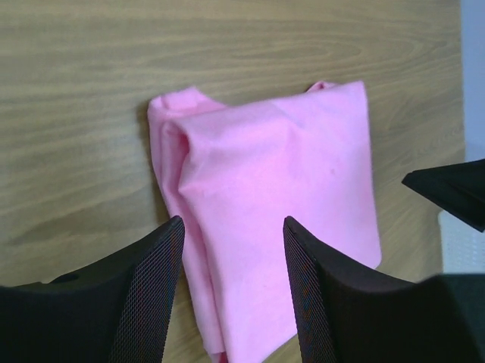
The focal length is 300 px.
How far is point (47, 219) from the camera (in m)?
0.175
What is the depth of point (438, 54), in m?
0.502
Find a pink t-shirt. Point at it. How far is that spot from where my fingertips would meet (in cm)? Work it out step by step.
Where the fingertips would meet: pixel (231, 222), depth ≈ 14.9 cm
Pink t-shirt: pixel (273, 197), depth ≈ 25.1 cm
Ahead = object depth - fingertip depth = 25.1 - 14.9 = 10.2 cm
Right of the fingertips ≈ 3.1 cm
Down from the fingertips ≈ -0.9 cm
Straight-line distance = √(ahead² + right² + down²) = √(10.2² + 3.1² + (-0.9)²) = 10.7 cm
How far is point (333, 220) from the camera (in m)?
0.302
